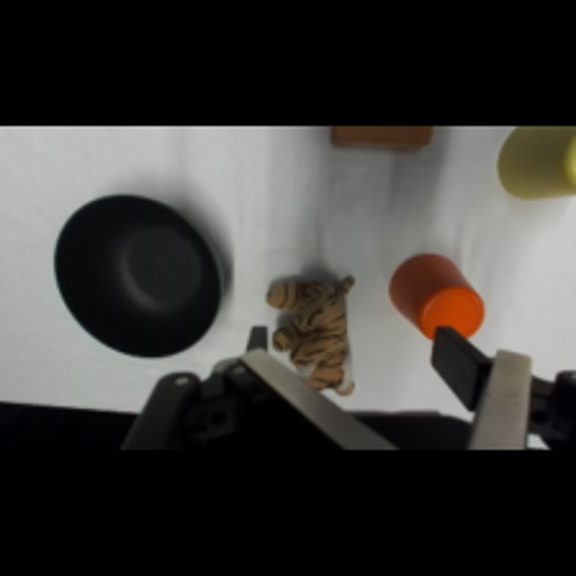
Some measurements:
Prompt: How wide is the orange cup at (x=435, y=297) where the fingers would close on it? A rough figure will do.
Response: 59 millimetres

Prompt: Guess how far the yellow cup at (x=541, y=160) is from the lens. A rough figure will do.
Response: 255 millimetres

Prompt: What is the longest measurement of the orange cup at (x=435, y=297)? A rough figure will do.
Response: 91 millimetres

